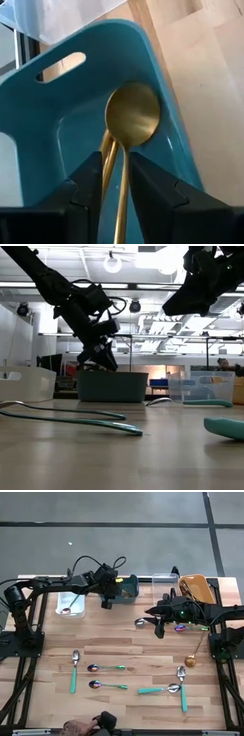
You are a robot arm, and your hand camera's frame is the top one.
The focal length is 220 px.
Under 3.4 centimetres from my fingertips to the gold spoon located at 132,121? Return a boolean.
false
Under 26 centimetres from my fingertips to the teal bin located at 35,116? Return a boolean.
true
